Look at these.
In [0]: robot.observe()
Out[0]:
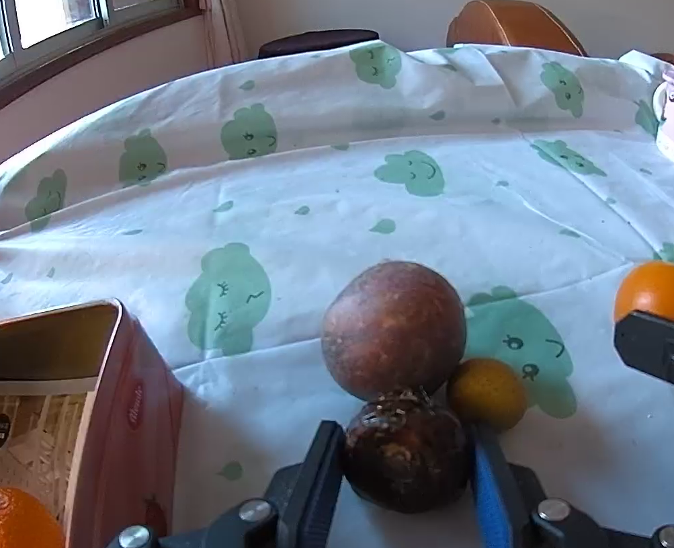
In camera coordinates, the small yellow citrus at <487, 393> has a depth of eleven centimetres.
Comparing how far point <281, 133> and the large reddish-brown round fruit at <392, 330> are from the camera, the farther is point <281, 133>.
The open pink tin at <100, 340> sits fourteen centimetres from the camera.
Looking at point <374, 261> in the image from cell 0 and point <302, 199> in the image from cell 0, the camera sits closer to point <374, 261> in the image from cell 0.
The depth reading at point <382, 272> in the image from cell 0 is twelve centimetres.
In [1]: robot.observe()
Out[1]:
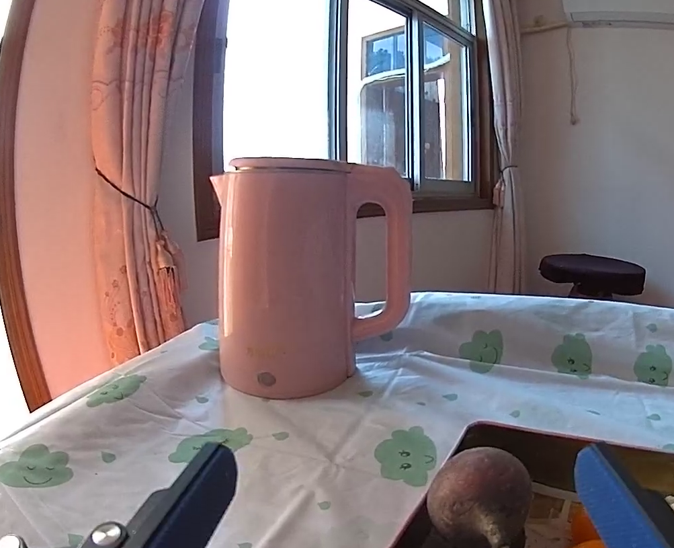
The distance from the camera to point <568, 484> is twenty centimetres.
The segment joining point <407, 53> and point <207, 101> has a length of one hundred sixteen centimetres.
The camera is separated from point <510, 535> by thirteen centimetres.
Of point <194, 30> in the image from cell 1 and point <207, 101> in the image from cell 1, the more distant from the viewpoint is point <207, 101> in the image from cell 1.
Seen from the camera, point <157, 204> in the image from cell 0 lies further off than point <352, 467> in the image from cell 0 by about seventeen centimetres.
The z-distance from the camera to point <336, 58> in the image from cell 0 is thirty-two centimetres.
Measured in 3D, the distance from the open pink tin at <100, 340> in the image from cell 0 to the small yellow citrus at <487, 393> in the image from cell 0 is fourteen centimetres.
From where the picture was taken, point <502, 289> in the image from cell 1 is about two hundred twenty-nine centimetres away.
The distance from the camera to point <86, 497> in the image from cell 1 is twenty-one centimetres.
